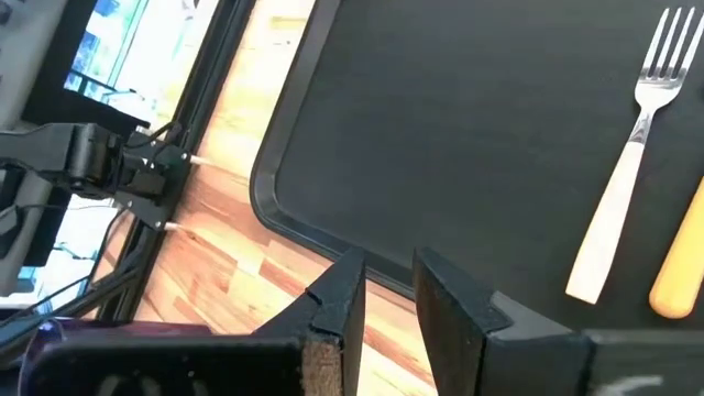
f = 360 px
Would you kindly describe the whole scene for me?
A gripper with dark jaws is open over a wooden work surface, near a large black tray. A fork with a pale handle lies on the tray, with a yellow-orange handled item partly in view beside it. On the left are a black frame, some cables and another piece of dark mechanical equipment.
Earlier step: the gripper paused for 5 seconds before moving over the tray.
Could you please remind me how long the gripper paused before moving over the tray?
It paused for 5 seconds.
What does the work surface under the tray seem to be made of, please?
It seems to be made of wood.
The spot at pixel (538, 21) and the fork at (630, 143): which one is nearer to the camera? Answer in a sentence.
Looking at the spot at pixel (538, 21) and the fork at (630, 143), what sits nearer the lens is the fork at (630, 143).
Depth-wise, which is further back, the spot at pixel (480, 143) or the spot at pixel (552, 243)? Answer in a sentence.
Between the spot at pixel (480, 143) and the spot at pixel (552, 243), the more distant from the lens is the spot at pixel (480, 143).
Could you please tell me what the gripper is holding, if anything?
Nothing; the jaws are empty.
